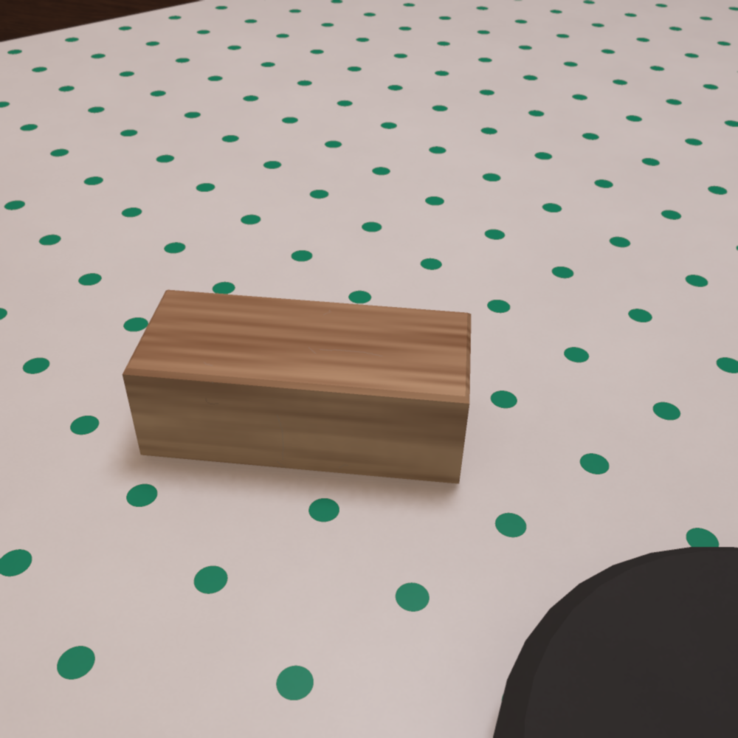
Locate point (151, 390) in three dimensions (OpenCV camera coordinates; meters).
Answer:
(-0.057, 0.005, 0.215)

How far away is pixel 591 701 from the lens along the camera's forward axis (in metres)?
0.160

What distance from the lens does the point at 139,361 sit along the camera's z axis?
21.5cm

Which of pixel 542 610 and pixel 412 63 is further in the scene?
pixel 412 63

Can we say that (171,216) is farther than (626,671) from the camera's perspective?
Yes

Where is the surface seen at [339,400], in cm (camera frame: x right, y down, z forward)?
(-0.8, 0.8, 21.0)

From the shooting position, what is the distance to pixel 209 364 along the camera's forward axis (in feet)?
0.703

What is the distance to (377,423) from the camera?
0.703 feet

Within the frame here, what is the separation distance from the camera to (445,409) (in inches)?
8.22

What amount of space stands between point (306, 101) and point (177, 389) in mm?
260

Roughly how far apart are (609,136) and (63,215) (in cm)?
25.6

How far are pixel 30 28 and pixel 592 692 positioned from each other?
3426 mm

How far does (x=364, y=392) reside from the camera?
208mm

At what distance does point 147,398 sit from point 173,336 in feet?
0.061

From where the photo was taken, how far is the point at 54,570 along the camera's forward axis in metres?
0.203

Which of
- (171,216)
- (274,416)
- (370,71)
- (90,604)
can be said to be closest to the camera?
(90,604)

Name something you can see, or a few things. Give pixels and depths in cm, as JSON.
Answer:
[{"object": "block", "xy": [303, 385], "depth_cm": 20.9}]

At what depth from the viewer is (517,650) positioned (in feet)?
0.619
